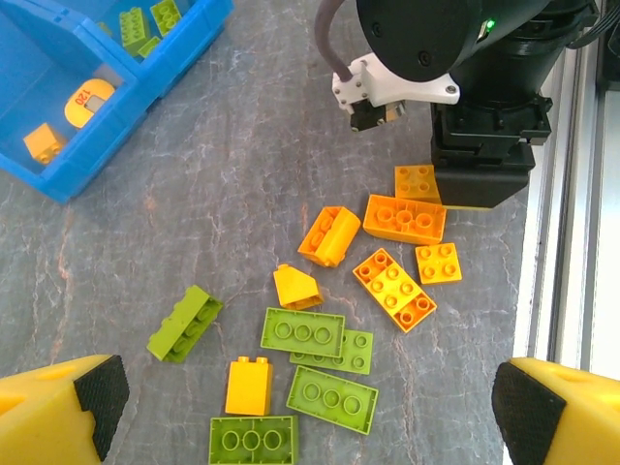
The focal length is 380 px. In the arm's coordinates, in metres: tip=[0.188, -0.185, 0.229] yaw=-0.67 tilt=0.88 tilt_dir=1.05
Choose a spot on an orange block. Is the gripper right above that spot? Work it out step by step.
Orange block: at (249, 385)
Where the gripper would land: (363, 392)
Gap right in the picture ≈ -0.088 m
Gap up in the picture ≈ 0.005 m
Picture right, in the arm's axes = (cos(yaw), sin(yaw)) = (cos(-0.67), sin(-0.67)) = (0.784, -0.621)
Picture up, in the arm's axes = (-sin(yaw), cos(yaw)) = (0.621, 0.784)
Move = gap right × picture right + gap up × picture up = -0.088 × (0.784, -0.621) + 0.005 × (0.621, 0.784) = (-0.066, 0.059) m
New position = tip + move = (0.188, -0.185) + (-0.066, 0.059) = (0.122, -0.126) m
Distance to move = √((-0.066)² + 0.059²) = 0.089 m
Lined up (within 0.02 m)? 0.089 ≥ 0.02, so no
